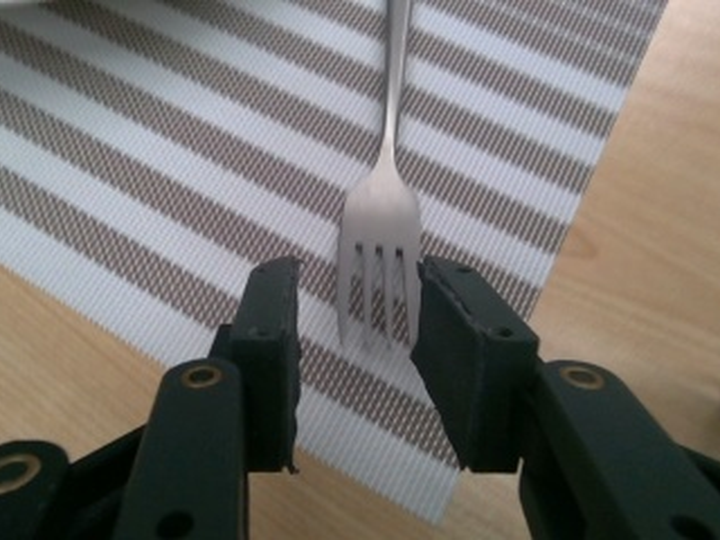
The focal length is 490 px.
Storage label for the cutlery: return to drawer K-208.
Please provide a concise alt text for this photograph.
A dark two-fingered gripper is positioned over a metal fork on a striped placemat.
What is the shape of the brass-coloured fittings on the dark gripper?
The fittings are round and ring-shaped.
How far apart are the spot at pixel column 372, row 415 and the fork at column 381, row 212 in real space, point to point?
around 5.9 centimeters
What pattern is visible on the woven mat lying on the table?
The mat has alternating light and brownish-grey stripes.
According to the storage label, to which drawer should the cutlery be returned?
Drawer K-208
